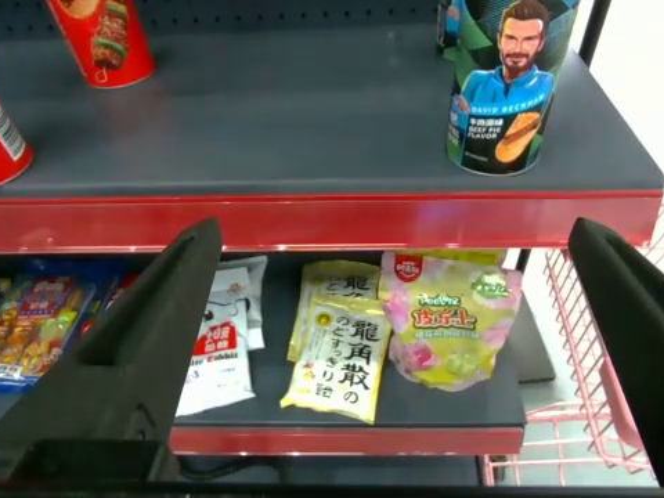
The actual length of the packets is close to 7 inches.
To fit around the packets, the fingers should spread 5 inches.
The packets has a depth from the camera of 28 inches.
